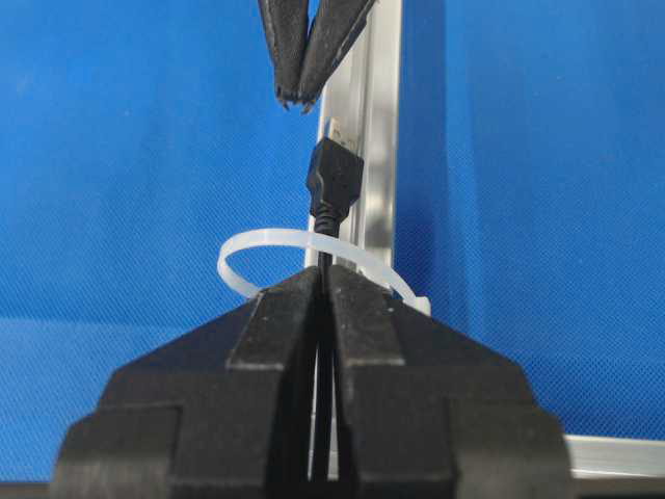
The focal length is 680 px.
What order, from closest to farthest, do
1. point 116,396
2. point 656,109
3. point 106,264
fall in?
1. point 116,396
2. point 106,264
3. point 656,109

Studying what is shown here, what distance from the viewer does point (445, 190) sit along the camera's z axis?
263 mm

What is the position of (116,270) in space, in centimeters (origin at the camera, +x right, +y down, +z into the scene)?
(-7.7, 0.4, 24.6)

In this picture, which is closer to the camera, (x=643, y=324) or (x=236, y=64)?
(x=643, y=324)

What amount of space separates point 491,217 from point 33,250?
6.78 inches

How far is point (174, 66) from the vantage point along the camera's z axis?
29.7cm

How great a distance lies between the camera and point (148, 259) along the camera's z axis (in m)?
0.248

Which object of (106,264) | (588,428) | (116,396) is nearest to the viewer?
(116,396)

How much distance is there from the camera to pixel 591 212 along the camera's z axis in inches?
10.14

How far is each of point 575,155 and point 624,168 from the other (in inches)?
0.78

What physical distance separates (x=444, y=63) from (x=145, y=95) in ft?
0.427

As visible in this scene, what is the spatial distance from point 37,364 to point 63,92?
0.411ft

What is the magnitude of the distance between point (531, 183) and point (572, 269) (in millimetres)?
40

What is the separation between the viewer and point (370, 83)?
0.842 feet

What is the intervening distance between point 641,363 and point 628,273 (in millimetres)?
35

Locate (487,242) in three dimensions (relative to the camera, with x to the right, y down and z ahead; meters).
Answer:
(0.059, -0.006, 0.251)

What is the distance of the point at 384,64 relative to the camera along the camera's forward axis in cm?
25.9

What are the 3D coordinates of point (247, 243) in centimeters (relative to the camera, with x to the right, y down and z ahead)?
(-1.9, -0.4, 16.2)

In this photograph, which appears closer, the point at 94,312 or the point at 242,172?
the point at 94,312

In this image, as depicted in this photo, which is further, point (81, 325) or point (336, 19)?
point (81, 325)

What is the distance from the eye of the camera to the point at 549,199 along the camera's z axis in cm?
26.1

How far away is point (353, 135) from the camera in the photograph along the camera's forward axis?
24.4cm

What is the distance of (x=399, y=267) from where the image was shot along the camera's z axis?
24.6 cm
